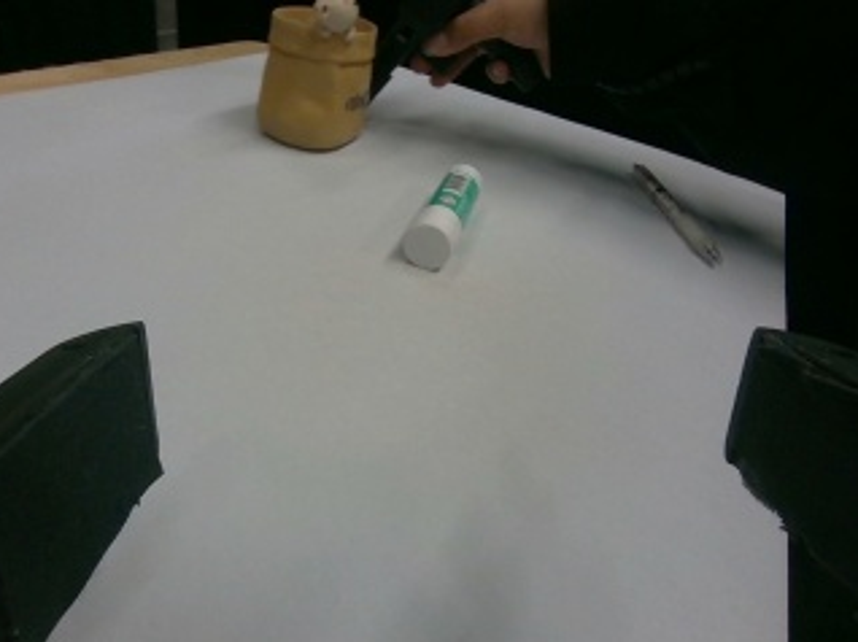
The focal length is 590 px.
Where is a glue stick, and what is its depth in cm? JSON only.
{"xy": [430, 236], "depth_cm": 29.7}
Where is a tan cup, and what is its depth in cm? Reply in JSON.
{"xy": [317, 74], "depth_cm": 38.4}
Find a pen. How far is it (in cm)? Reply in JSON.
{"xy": [686, 222], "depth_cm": 40.5}
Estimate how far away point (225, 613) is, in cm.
15.1
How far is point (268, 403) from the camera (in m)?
0.21
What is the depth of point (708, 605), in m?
0.18
